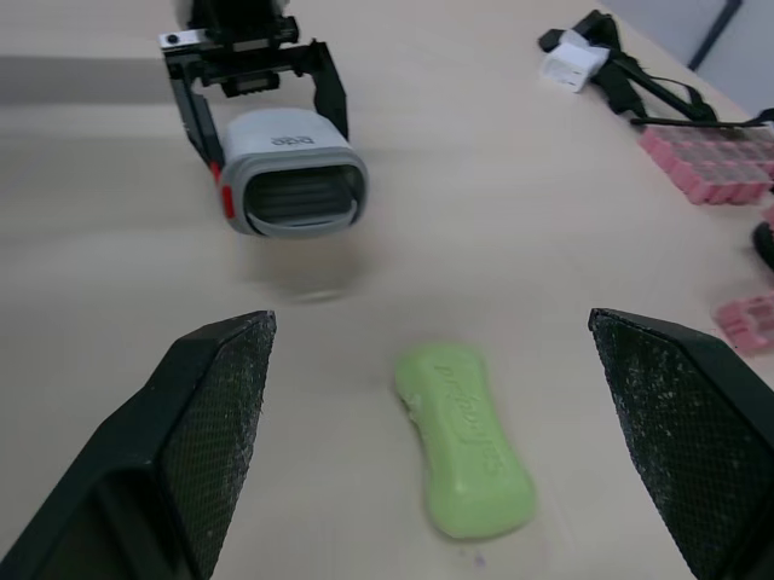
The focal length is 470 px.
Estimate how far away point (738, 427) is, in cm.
6.0
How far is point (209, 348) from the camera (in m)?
0.072
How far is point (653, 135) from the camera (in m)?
0.417
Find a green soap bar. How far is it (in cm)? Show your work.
Position in the image: (479, 489)
Endpoints: (430, 345), (493, 535)
Apparent size = sqrt((493 - 430)**2 + (535 - 345)**2) = 200 px
Actual size ~ 8.0 cm
Distance = focal length * actual size / apparent size = 470 * 8.0 / 200 = 18.8 cm
